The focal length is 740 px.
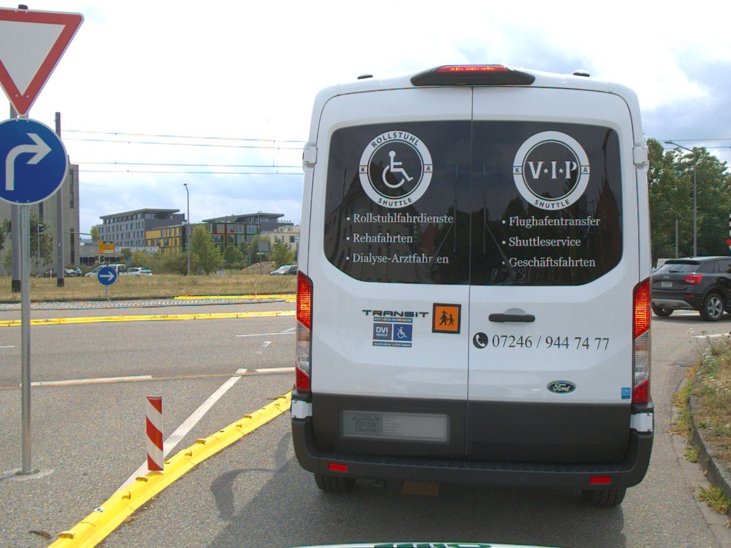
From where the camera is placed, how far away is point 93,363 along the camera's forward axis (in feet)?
36.0

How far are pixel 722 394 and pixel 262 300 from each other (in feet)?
58.4

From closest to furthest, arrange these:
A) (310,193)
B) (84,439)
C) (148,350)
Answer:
(310,193) → (84,439) → (148,350)

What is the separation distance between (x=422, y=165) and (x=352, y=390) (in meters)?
1.20

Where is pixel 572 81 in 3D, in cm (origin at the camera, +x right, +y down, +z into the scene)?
(109, -97, 385)

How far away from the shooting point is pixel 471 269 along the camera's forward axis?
151 inches

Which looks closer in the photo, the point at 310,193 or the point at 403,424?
the point at 403,424

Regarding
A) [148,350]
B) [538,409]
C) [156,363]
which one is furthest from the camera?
[148,350]

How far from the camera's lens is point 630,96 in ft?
12.7

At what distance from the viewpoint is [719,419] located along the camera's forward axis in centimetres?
563

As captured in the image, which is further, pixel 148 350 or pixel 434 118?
pixel 148 350

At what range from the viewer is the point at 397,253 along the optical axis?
401 cm

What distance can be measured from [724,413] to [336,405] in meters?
4.42

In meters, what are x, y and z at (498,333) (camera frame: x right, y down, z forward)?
(0.69, 0.29, 3.77)

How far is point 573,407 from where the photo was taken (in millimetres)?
3690

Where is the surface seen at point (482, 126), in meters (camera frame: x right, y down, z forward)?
(0.61, -0.74, 3.85)

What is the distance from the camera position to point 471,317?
150 inches

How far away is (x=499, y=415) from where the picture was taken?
145 inches

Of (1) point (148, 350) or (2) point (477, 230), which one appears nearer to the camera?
(2) point (477, 230)

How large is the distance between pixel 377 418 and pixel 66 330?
43.0ft

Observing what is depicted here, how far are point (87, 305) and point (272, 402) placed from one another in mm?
15787

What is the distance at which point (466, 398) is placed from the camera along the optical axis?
381cm

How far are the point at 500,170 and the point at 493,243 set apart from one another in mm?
373
